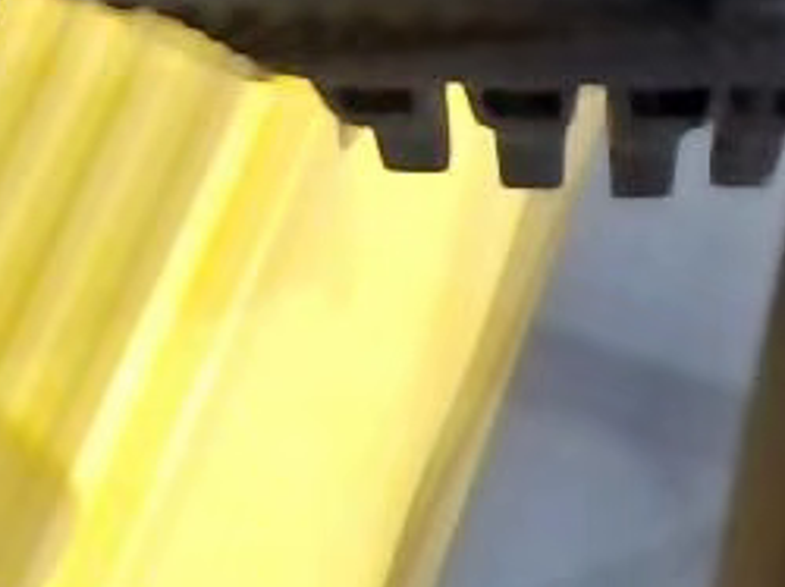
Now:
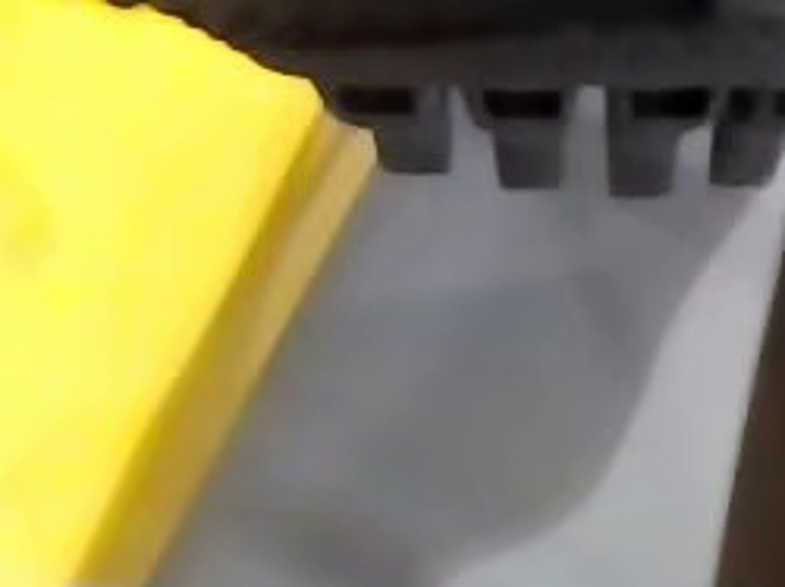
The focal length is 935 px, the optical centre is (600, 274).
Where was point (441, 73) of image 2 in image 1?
on the gripper
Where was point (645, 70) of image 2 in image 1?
on the gripper
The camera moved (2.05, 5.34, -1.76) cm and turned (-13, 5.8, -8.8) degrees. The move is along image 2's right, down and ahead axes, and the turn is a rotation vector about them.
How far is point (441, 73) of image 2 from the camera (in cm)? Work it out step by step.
In image 1: it moves with the camera, so can't triangulate
Depth by eye: about 7.6 cm
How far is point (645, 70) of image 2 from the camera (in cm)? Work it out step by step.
In image 1: it moves with the camera, so can't triangulate
Depth by eye: about 7.2 cm
